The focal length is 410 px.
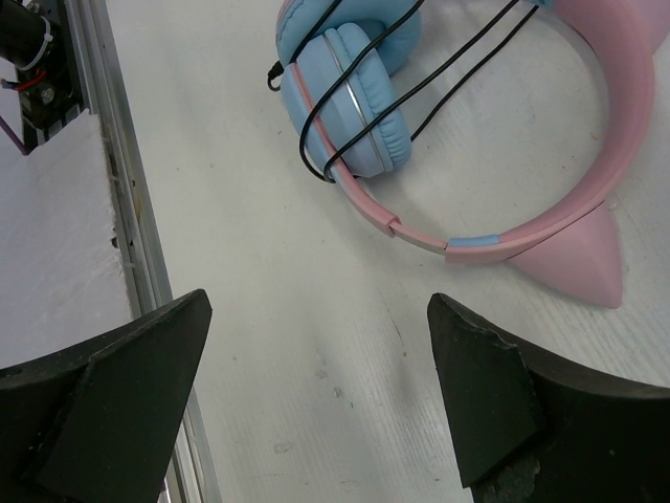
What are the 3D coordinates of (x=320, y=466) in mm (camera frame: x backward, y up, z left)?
(-244, -125, 9)

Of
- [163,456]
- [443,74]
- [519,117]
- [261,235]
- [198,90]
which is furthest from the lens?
[198,90]

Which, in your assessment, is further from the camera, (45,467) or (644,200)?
(644,200)

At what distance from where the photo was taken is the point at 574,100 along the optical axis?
0.222 meters

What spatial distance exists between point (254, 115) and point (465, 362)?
0.885 ft

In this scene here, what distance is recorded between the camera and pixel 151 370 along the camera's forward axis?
104 millimetres

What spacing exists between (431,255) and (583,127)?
0.105 metres

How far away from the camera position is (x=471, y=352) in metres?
0.107

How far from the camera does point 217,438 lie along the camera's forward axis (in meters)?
0.279

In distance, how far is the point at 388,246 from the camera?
25.2 cm

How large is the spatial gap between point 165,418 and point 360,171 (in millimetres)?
153

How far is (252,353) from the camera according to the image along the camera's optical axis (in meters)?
0.280

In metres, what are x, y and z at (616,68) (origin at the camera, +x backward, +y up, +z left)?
(-0.199, 0.093, -0.138)

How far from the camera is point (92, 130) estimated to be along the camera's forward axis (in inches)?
16.14

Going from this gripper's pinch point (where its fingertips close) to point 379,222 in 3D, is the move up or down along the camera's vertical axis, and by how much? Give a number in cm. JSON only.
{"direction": "up", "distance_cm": 3.4}

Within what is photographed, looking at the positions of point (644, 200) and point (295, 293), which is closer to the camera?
point (644, 200)

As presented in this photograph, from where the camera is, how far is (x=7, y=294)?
416 mm

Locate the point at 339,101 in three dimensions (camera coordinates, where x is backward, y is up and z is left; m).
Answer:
(-0.197, 0.075, -0.002)

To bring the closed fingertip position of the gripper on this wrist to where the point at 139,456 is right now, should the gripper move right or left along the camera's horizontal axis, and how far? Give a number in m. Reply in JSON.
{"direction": "left", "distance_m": 0.041}

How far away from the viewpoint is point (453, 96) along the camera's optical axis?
0.253 metres

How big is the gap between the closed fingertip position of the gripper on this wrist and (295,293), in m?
0.127

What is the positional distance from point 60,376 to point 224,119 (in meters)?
0.296

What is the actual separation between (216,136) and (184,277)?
0.117 meters

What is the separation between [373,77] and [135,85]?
11.98 inches

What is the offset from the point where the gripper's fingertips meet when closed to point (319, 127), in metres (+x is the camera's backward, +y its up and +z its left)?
(-0.060, 0.083, 0.002)

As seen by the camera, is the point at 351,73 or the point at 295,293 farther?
the point at 295,293

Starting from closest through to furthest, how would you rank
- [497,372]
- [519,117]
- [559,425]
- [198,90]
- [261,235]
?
[559,425] < [497,372] < [519,117] < [261,235] < [198,90]
